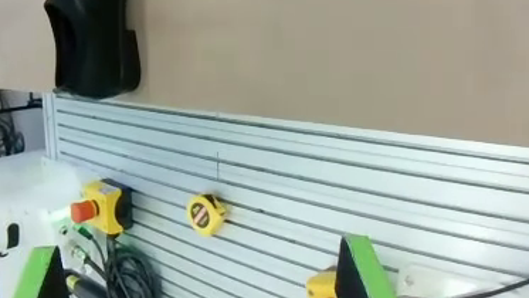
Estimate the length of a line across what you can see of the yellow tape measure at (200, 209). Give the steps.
Real size ~ 6.1 cm
Edge pixels: (190, 199), (218, 227)
Size in pixels = sqrt((218 - 190)**2 + (227 - 199)**2) = 40 px
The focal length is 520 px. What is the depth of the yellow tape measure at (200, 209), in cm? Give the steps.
Depth = focal length * real size / size in pixels = 520 * 6.1 / 40 = 79.3 cm
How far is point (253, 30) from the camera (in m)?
0.489
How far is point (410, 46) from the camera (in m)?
0.377
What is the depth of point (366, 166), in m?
0.570
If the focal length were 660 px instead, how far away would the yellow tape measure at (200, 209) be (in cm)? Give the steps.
Depth = focal length * real size / size in pixels = 660 * 6.1 / 40 = 100.6 cm
